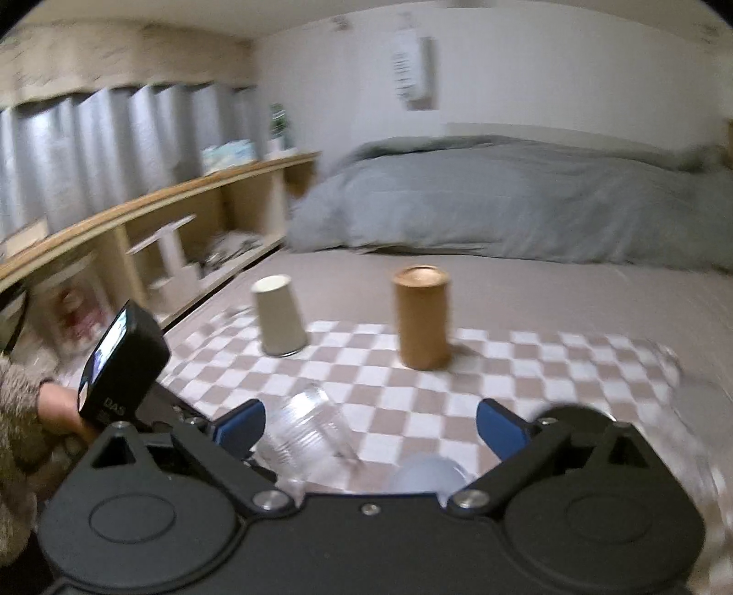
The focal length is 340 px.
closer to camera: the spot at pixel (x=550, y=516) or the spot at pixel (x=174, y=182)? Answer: the spot at pixel (x=550, y=516)
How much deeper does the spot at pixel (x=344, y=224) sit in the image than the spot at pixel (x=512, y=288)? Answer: 0.271 m
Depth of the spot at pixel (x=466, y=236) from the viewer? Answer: 0.989 m
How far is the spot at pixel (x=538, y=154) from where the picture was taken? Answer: 1.042 m
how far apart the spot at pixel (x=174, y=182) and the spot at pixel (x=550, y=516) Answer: 1.307 m
